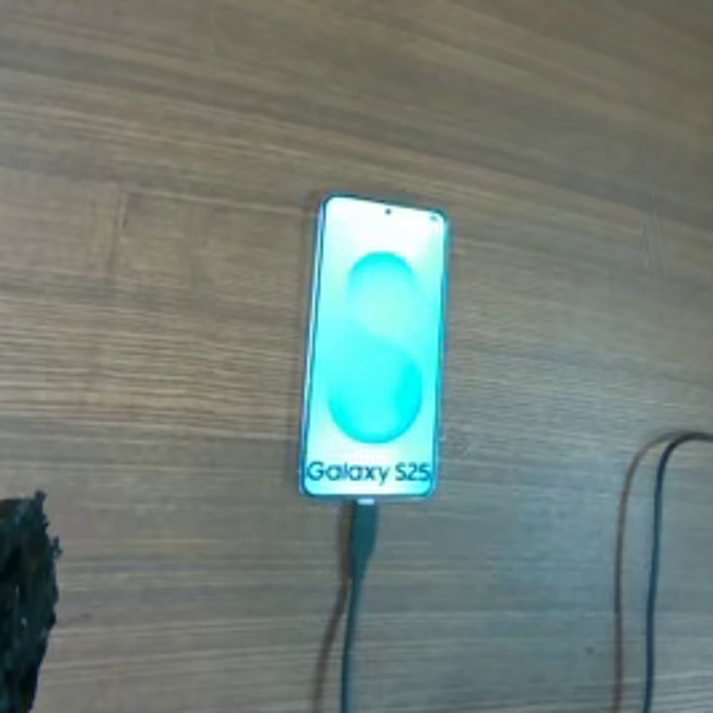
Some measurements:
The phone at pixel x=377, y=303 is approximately 70 millimeters in width.
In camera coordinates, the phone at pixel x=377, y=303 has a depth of 433 millimeters.
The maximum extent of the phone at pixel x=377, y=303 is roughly 146 millimeters.
